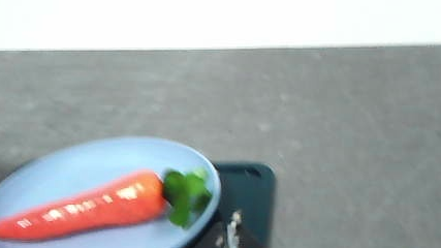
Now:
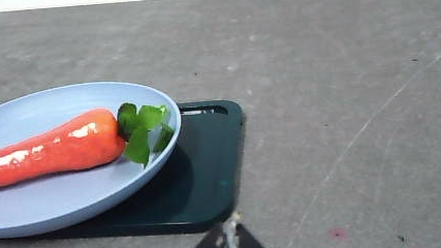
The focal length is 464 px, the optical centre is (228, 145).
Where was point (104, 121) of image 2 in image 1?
[150, 183]
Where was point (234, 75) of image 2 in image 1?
[267, 136]
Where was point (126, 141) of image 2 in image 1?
[170, 203]
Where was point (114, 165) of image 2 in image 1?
[157, 225]
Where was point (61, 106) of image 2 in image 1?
[107, 159]
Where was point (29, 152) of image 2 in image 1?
[80, 206]
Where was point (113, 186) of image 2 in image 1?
[156, 247]
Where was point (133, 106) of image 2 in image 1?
[178, 174]
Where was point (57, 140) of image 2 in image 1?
[106, 197]
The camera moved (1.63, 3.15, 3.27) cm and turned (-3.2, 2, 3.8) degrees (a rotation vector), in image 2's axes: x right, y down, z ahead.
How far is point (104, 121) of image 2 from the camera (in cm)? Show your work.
Same point in image 1: (150, 183)
Lens distortion: small
With the camera's turn undone = (150, 183) rotated by (3.2, -2, -3.8) degrees = (135, 163)
Disparity in y = 163 − 121 = 42 px
Pixels from centre = 163 − 145 = 18 px
Depth = (focal length × move down − pixels from centre × move ahead) ÷ disparity = (464 × 3.15 − 18 × 3.27) ÷ 42 = (1461.6 − 58.86) ÷ 42 = 1402.74 ÷ 42 = 33.4 cm
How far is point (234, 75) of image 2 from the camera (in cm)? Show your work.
Same point in image 1: (267, 136)
Lens distortion: small
With the camera's turn undone = (267, 136) rotated by (3.2, -2, -3.8) degrees = (249, 108)
Disparity in y = 108 − 75 = 33 px
Pixels from centre = 108 − 145 = -37 px
Depth = (focal length × move down − pixels from centre × move ahead) ÷ disparity = (464 × 3.15 − (-37) × 3.27) ÷ 33 = (1461.6 − (-120.99)) ÷ 33 = 1582.59 ÷ 33 = 48.0 cm
